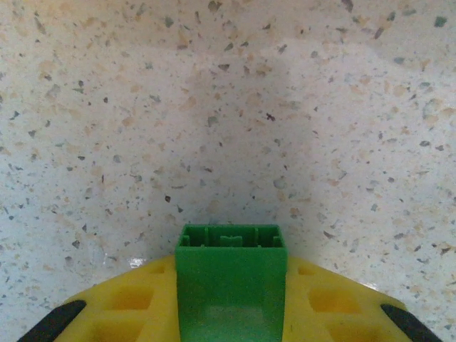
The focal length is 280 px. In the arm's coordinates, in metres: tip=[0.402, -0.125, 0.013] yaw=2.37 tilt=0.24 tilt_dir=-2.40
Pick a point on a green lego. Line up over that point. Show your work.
Green lego: at (231, 274)
Spot straight below the gripper: (231, 272)
Error right in the image ~ -0.001 m
Error up in the image ~ 0.009 m
Image right, in the arm's axes = (cos(yaw), sin(yaw)) = (cos(2.37), sin(2.37)) = (-0.717, 0.697)
Image up, in the arm's axes = (-sin(yaw), cos(yaw)) = (-0.697, -0.717)
Move = error right * image right + error up * image up = -0.001 * (-0.717, 0.697) + 0.009 * (-0.697, -0.717) = (-0.006, -0.007) m
Target = tip + move = (0.402, -0.125) + (-0.006, -0.007) = (0.396, -0.132) m
Distance to move = sqrt((-0.006)**2 + (-0.007)**2) = 0.009 m
Lined up before the move (within 0.02 m)? 0.009 < 0.02, so yes
